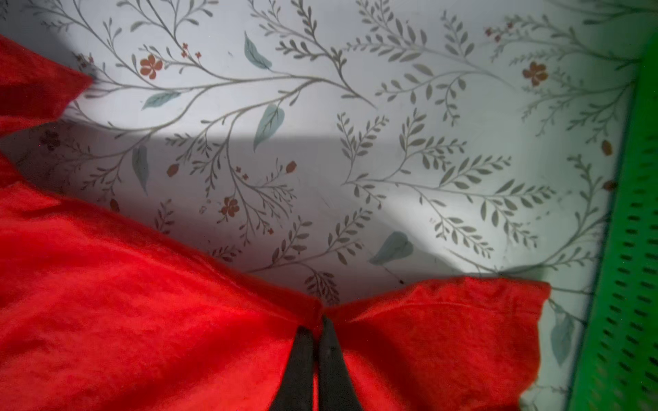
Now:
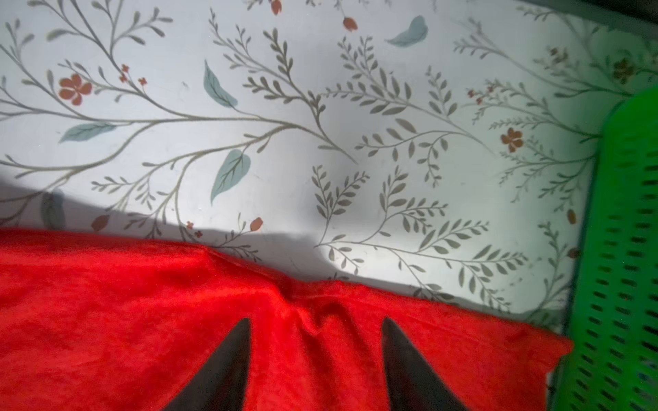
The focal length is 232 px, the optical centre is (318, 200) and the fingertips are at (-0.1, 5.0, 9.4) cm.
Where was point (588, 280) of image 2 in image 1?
[621, 214]
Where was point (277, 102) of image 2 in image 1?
[304, 61]
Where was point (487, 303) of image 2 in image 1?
[511, 237]
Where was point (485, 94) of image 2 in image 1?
[504, 31]
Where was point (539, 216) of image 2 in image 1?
[568, 148]
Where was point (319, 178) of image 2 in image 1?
[343, 124]
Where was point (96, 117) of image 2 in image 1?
[166, 87]
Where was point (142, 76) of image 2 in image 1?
[198, 50]
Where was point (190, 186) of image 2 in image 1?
[237, 137]
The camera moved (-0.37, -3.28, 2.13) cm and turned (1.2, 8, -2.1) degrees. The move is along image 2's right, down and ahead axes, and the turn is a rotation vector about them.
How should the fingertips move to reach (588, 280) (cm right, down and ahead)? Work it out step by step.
Match in image 1: (621, 214)
Lens distortion: small, but non-square pixels can throw off triangulation
Estimated depth ≈ 14.4 cm
Right of the camera ≈ 16.9 cm
Down from the camera ≈ 4.7 cm
From the fingertips = (right, down, depth) - fingertips = (16.9, 4.7, 14.4) - (-0.1, 5.0, 9.4) = (17.0, -0.3, 5.0) cm
If I closed now, would that point be between the fingertips? no
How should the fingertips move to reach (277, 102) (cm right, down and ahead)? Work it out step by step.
Match in image 1: (304, 61)
Lens distortion: small, but non-square pixels can throw off triangulation
Estimated depth ≈ 13.5 cm
Right of the camera ≈ -2.4 cm
Down from the camera ≈ -5.3 cm
From the fingertips = (right, down, depth) - fingertips = (-2.4, -5.3, 13.5) - (-0.1, 5.0, 9.4) = (-2.3, -10.3, 4.1) cm
If I closed now, would that point be between the fingertips? no
